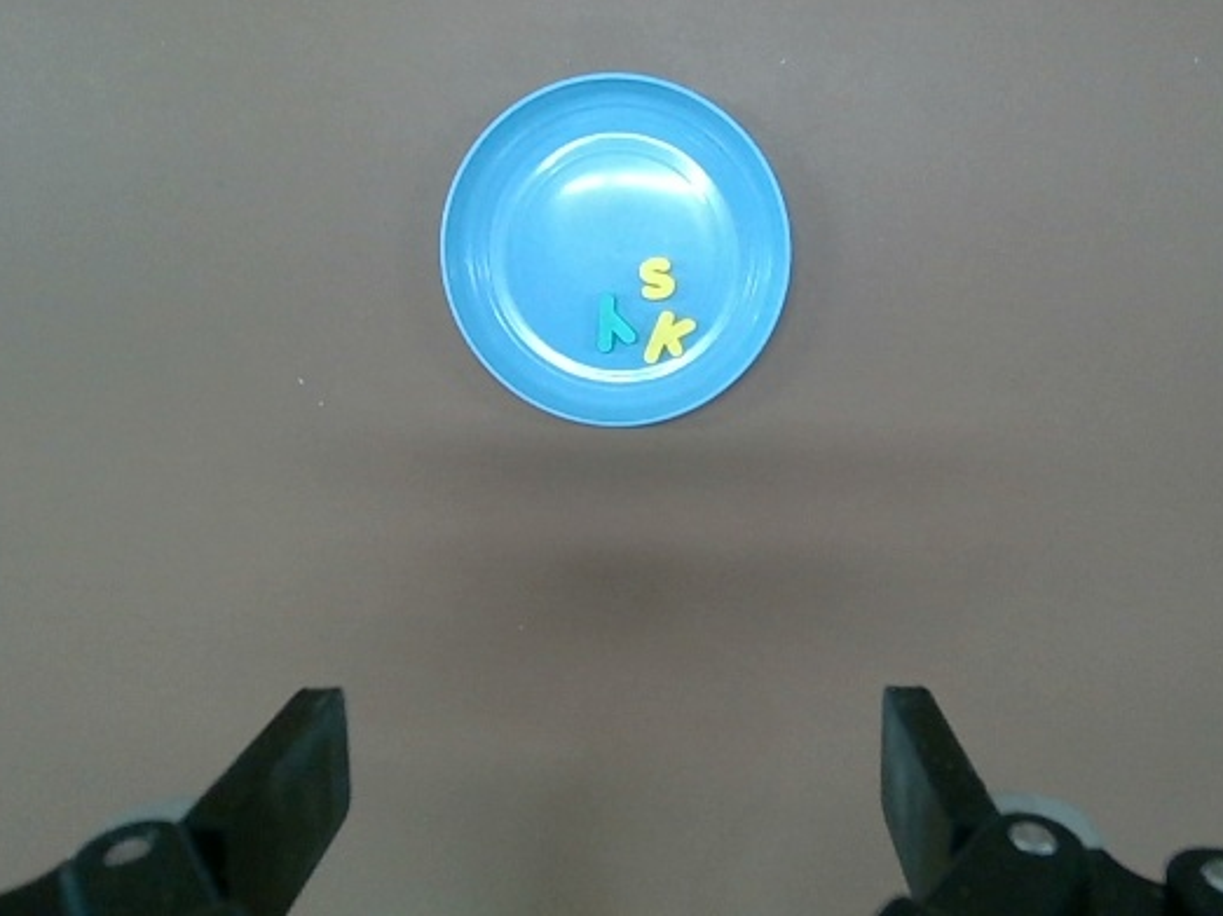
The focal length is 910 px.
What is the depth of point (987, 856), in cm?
10.2
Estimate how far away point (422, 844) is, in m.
0.585
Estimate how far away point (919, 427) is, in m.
0.544
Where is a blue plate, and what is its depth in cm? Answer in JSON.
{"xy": [617, 242], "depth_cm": 52.8}
